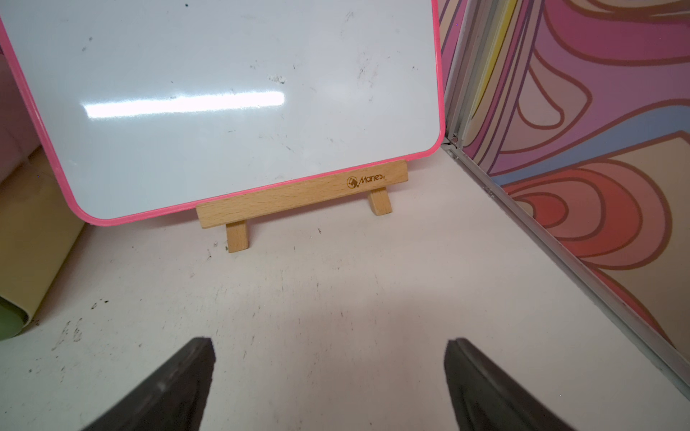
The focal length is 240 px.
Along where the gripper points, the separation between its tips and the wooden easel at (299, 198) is 0.154 m.
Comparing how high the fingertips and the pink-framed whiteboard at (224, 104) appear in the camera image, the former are lower.
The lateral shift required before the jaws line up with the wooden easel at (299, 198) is 0.035 m to the left.
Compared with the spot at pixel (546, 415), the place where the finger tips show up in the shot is higher.
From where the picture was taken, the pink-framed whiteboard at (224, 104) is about 0.207 m away.
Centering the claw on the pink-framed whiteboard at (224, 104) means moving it 0.095 m to the left and 0.074 m up.
